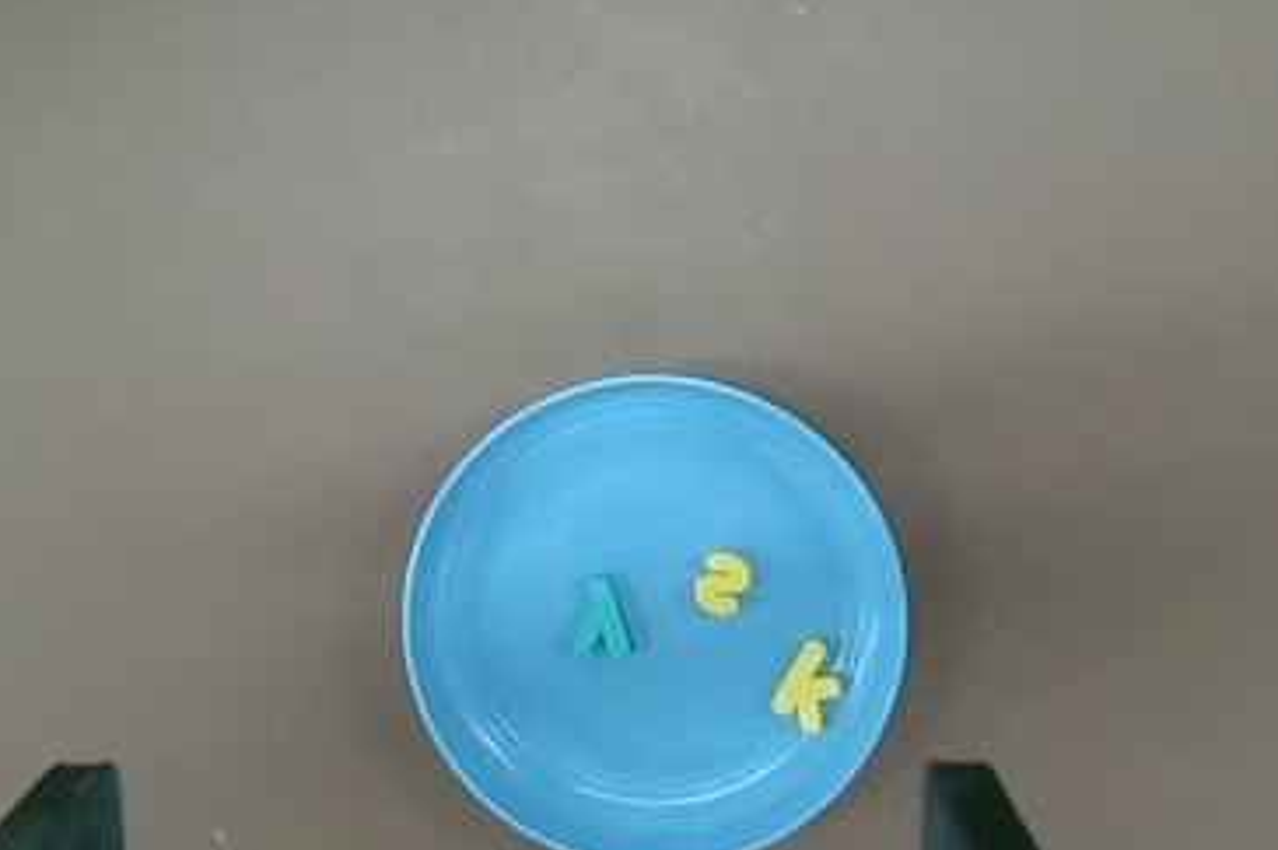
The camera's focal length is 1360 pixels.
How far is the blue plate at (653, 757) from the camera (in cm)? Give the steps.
Physical size: about 19.8 cm
Opposite edges: (404, 622), (905, 622)
Size in pixels = 905 - 404 = 501 px
Distance from the camera = focal length * physical size / size in pixels = 1360 * 19.8 / 501 = 53.7 cm
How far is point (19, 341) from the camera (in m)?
0.564
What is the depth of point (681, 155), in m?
0.552
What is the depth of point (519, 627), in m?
0.552
